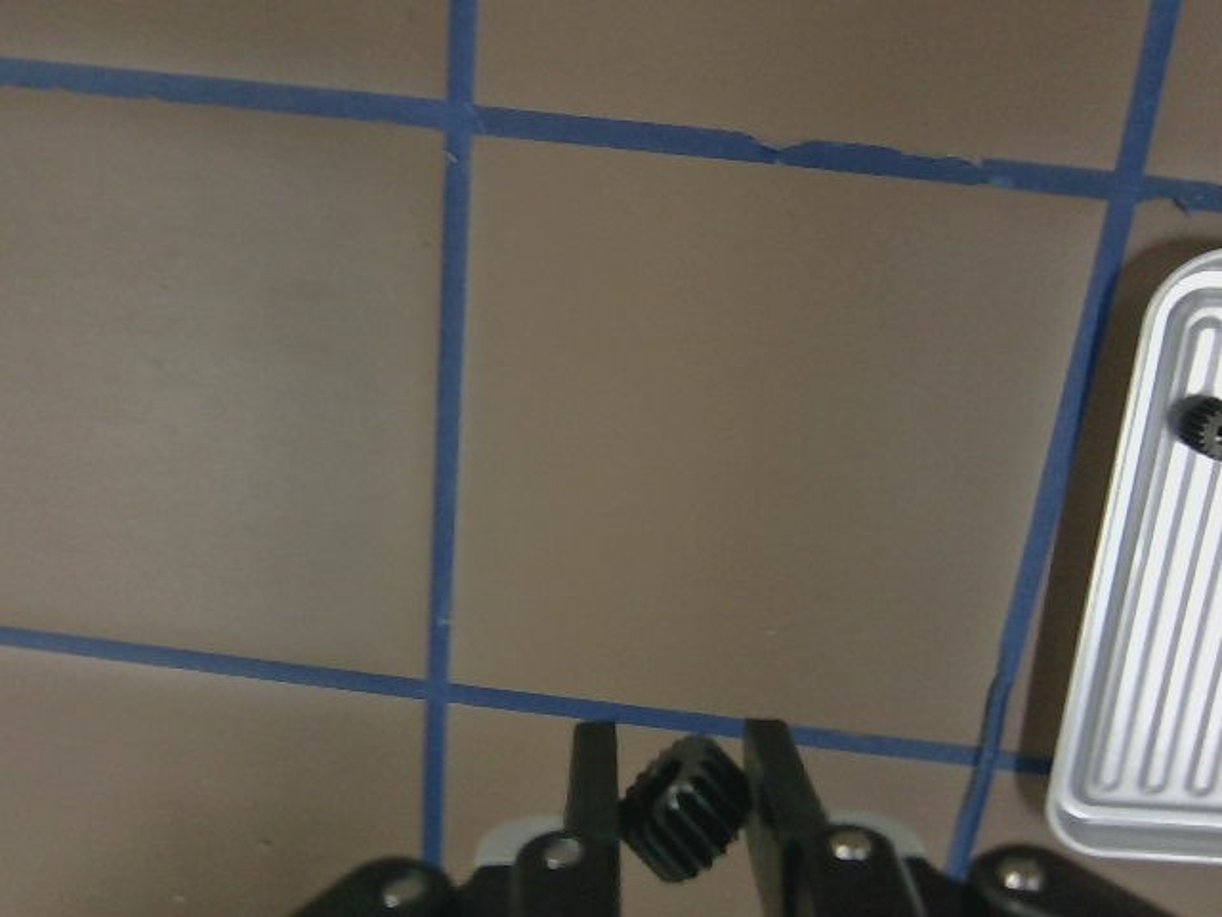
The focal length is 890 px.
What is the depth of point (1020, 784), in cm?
38.9
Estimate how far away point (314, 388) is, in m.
0.36
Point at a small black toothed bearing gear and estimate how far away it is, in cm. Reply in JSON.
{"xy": [684, 807], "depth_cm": 14.2}
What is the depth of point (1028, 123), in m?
0.31
